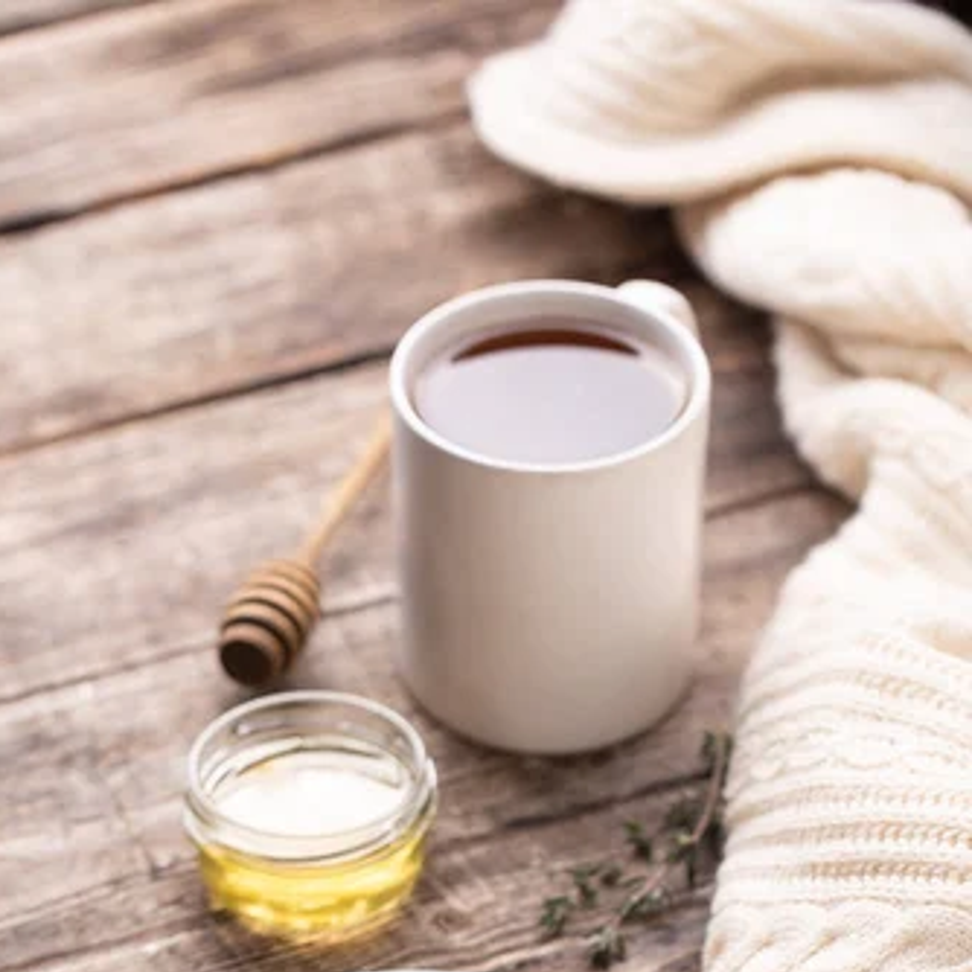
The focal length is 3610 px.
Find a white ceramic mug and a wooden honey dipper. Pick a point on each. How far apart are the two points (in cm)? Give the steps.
White ceramic mug: pixel (548, 542), depth ≈ 96.9 cm
Wooden honey dipper: pixel (292, 583), depth ≈ 103.8 cm
Gap in the image plane ≈ 7.1 cm
Depth gap = 103.8 − 96.9 = 6.9 cm
Distance = √(gap in the image plane² + depth gap²) = √(7.1² + 6.9²) = 9.9 cm
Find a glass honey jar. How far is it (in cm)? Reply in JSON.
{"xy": [309, 813], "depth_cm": 97.4}
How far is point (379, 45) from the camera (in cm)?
129.9
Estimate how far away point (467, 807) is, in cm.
100.5
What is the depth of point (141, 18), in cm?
131.2
